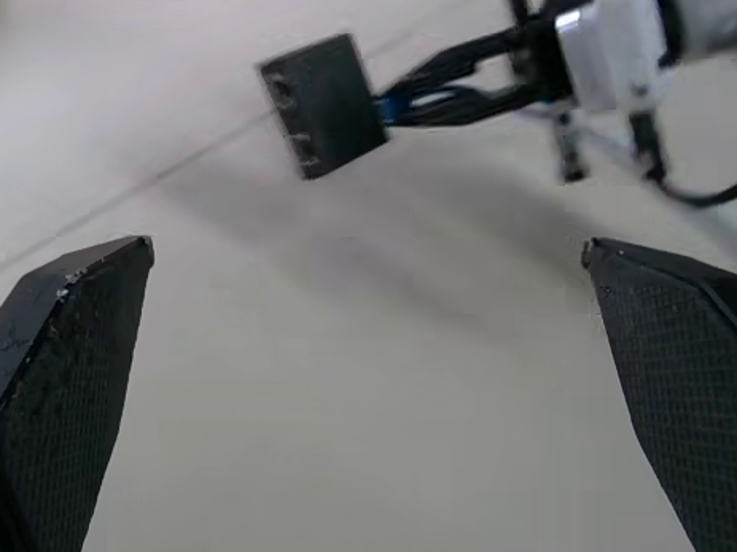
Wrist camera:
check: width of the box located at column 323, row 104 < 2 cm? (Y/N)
N
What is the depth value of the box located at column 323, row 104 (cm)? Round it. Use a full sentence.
The range from the camera to the box located at column 323, row 104 is 29 cm.
